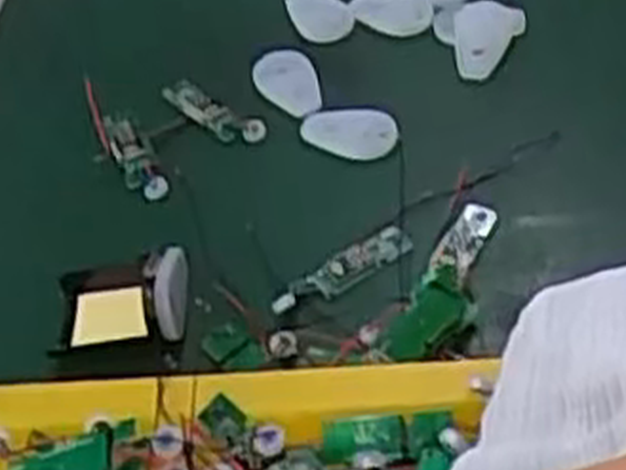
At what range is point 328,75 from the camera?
0.483 meters

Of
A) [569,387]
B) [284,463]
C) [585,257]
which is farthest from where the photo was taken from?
[585,257]

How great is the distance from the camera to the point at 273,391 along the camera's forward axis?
348mm

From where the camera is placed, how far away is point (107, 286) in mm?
426

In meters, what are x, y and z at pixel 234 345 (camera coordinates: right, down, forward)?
(-0.024, 0.034, 0.401)

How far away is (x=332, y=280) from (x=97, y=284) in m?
0.077

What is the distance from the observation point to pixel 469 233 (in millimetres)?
416

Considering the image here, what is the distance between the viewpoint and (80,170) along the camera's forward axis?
1.562 feet

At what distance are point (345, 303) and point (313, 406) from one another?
0.241 feet

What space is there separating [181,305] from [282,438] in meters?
0.078

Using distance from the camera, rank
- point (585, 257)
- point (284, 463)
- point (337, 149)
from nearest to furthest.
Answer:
point (284, 463) < point (585, 257) < point (337, 149)

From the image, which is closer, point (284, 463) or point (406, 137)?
point (284, 463)

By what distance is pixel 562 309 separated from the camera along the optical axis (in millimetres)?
289

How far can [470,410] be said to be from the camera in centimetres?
33.0

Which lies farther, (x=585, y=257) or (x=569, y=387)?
(x=585, y=257)

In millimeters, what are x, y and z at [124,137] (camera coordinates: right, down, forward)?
(-69, -36, 477)

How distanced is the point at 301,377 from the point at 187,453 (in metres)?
0.036

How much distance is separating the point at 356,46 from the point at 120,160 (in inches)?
3.95

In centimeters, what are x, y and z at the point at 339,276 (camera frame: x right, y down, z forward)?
(0.9, 1.4, 41.4)

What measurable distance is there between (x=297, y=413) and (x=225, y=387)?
21 mm

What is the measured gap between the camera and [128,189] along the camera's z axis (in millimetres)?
468

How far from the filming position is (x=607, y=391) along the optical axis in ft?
0.833
